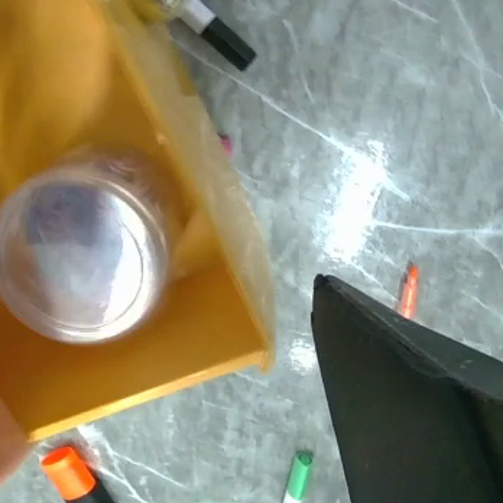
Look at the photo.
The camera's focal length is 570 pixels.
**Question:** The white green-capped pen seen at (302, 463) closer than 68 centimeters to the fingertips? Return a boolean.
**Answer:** True

